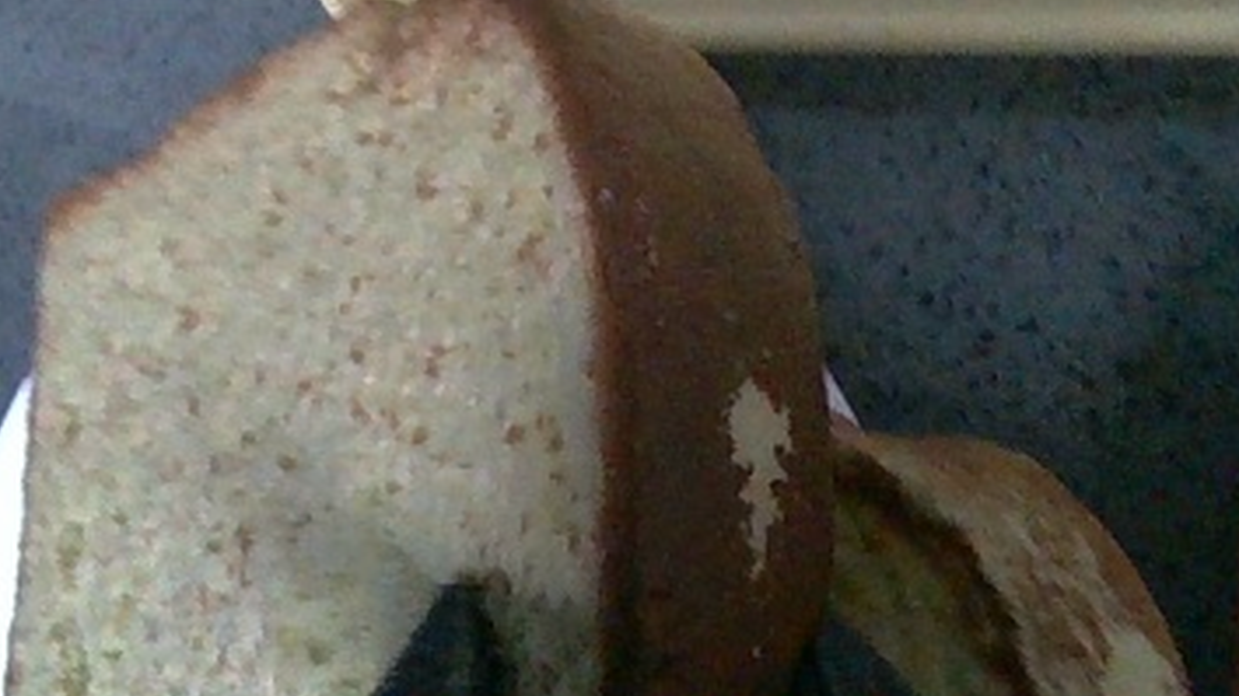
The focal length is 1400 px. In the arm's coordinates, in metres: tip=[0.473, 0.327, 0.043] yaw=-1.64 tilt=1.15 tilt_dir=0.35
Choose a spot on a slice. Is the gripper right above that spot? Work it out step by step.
Slice: at (295, 515)
Spot straight below the gripper: (632, 629)
Offset right in the picture ≈ -0.026 m
Offset up in the picture ≈ 0.011 m
Picture right, in the arm's axes = (cos(yaw), sin(yaw)) = (cos(-1.64), sin(-1.64)) = (-0.069, -0.998)
Picture up, in the arm's axes = (-sin(yaw), cos(yaw)) = (0.998, -0.069)
Move = offset right * picture right + offset up * picture up = -0.026 * (-0.069, -0.998) + 0.011 * (0.998, -0.069) = (0.013, 0.025) m
New position = tip + move = (0.473, 0.327) + (0.013, 0.025) = (0.486, 0.352) m
Length of the move = sqrt(0.013^2 + 0.025^2) = 0.028 m
Lined up (within 0.02 m)? 0.028 >= 0.02, so no
